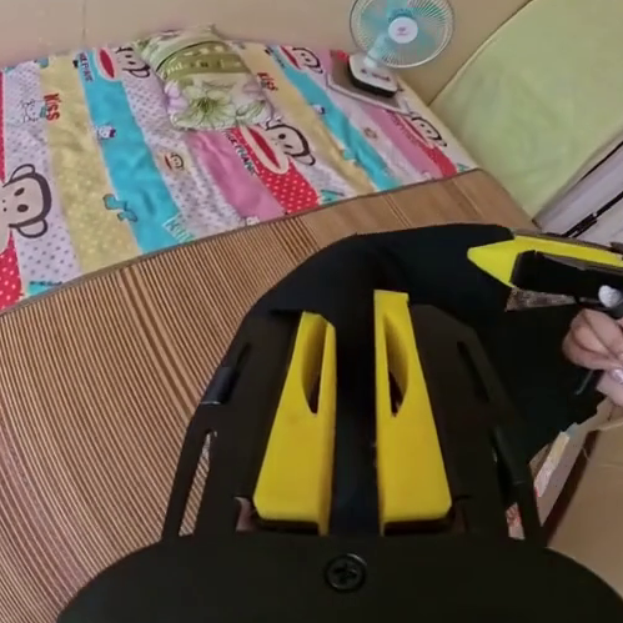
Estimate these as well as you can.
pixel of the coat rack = not in view
point-to-point distance the surface at (408, 51)–the surface at (463, 60) (inches) = 38.3
estimated depth of the surface at (154, 490) (inches) = 17.2
the small fan range from camera (inches) = 36.8
floral pillow (x, y) = (202, 75)
